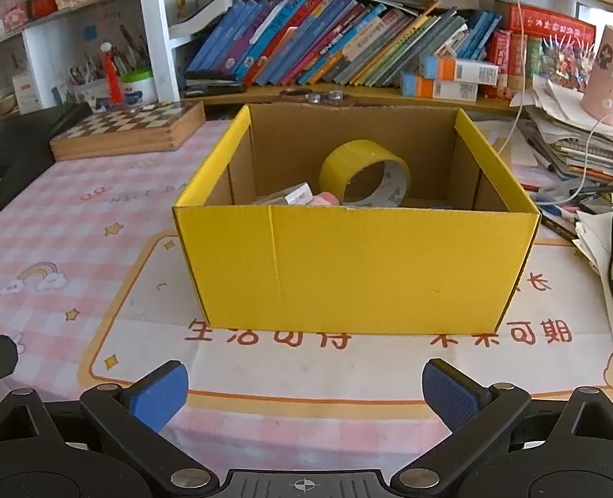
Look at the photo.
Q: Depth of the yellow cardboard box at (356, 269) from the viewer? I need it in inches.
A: Approximately 10.2 in
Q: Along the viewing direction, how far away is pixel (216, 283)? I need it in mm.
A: Approximately 280 mm
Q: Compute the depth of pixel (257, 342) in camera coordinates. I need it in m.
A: Approximately 0.302 m
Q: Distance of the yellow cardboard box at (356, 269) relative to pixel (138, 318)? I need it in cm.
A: Approximately 20.3 cm
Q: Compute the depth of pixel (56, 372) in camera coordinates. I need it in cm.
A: Approximately 27.6 cm
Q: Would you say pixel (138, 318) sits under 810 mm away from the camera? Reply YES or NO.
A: YES
